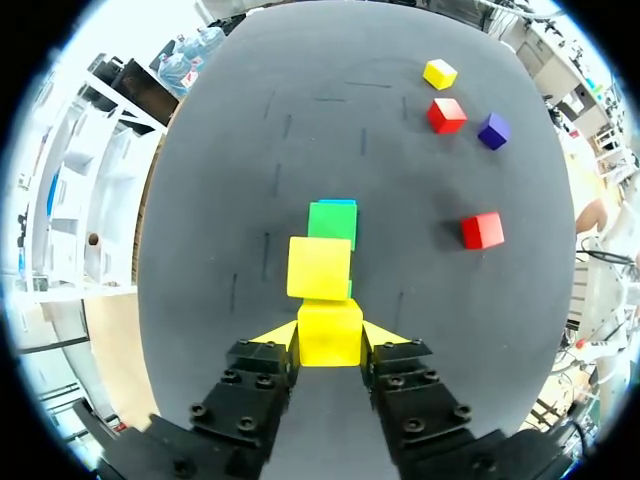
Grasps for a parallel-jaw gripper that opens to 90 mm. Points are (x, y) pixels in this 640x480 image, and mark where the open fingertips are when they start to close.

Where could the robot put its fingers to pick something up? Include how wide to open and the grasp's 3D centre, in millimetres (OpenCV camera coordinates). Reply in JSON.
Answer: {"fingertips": [[410, 102], [473, 140]], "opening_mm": 85, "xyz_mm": [129, -141, 182]}

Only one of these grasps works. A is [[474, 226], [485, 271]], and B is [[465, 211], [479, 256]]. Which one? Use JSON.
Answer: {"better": "B", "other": "finger_hits_object"}

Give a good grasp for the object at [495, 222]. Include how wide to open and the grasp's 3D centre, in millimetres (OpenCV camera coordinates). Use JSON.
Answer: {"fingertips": [[473, 272], [482, 197]], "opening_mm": 79, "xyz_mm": [150, -11, 171]}

